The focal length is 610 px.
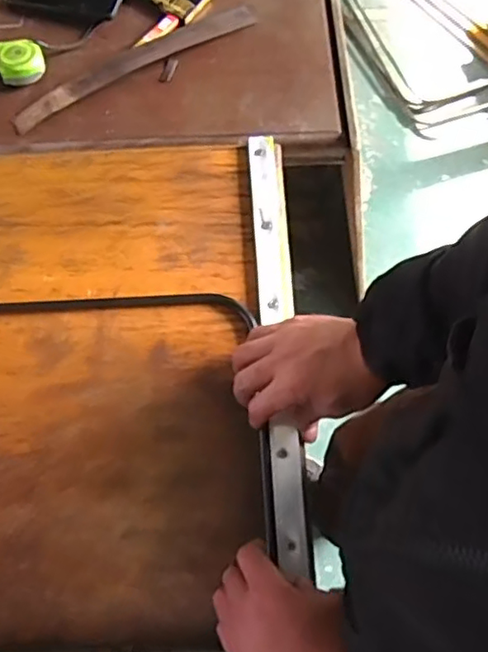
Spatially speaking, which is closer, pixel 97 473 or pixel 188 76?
pixel 97 473

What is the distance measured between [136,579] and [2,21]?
697 millimetres

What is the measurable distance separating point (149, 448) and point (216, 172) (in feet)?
1.044

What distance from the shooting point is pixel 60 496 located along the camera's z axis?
603 millimetres

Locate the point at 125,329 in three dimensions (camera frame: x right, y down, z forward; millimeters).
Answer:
(-128, 3, 652)

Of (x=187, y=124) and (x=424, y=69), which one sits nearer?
(x=187, y=124)

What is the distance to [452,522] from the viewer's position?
10.93 inches

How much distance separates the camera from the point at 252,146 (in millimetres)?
705

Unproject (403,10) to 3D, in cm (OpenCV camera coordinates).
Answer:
(45.0, -89.6, 172.9)

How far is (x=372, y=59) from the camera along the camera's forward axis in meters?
1.649

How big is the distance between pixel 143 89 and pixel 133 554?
52.3 centimetres

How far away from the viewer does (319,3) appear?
78.4 centimetres

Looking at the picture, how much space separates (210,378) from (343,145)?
1.072 ft

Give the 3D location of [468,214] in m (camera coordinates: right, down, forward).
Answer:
(0.552, -0.278, 1.558)

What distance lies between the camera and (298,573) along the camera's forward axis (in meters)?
0.580

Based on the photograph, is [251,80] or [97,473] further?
[251,80]

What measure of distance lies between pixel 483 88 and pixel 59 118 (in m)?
1.294

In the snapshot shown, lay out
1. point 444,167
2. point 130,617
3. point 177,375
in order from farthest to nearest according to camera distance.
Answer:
point 444,167 > point 177,375 > point 130,617

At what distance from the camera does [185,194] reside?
0.697 m

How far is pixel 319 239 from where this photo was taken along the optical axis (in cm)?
150.1

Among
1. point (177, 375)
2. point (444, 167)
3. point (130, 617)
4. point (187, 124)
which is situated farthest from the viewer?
point (444, 167)

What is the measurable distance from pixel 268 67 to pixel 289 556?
565mm

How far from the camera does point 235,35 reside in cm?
76.6
